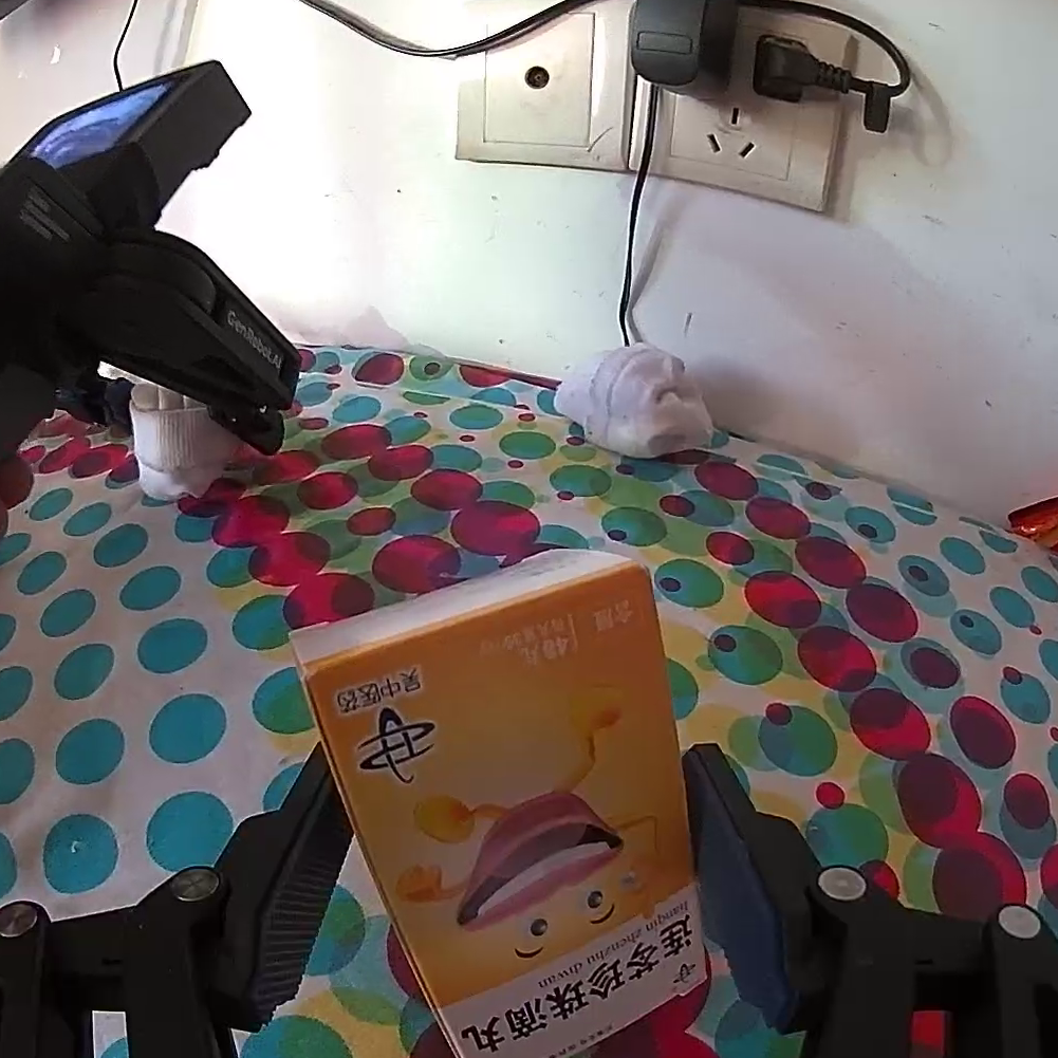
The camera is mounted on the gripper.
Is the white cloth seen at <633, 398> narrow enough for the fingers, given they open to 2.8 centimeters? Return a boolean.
False
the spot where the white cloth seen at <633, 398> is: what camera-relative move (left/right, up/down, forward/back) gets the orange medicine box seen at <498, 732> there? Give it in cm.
right 5.5, then up 10.3, then forward 18.4
